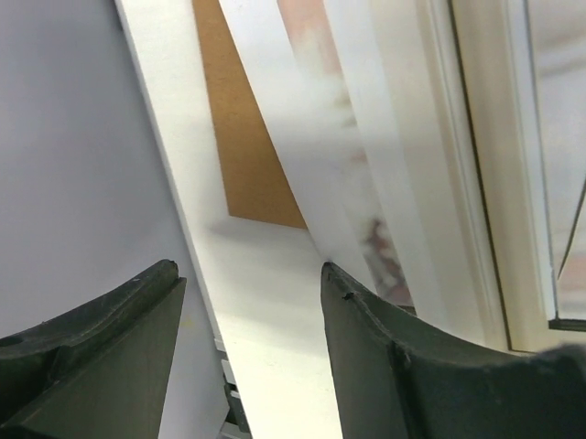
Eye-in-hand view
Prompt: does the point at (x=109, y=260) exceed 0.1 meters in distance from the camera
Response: yep

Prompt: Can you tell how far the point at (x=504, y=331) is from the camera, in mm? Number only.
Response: 132

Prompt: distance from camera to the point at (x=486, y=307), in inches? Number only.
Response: 5.0

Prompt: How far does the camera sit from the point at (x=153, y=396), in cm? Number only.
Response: 11.0

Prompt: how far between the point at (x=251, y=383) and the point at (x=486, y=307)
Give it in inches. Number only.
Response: 5.1

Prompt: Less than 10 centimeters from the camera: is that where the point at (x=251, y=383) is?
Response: nope

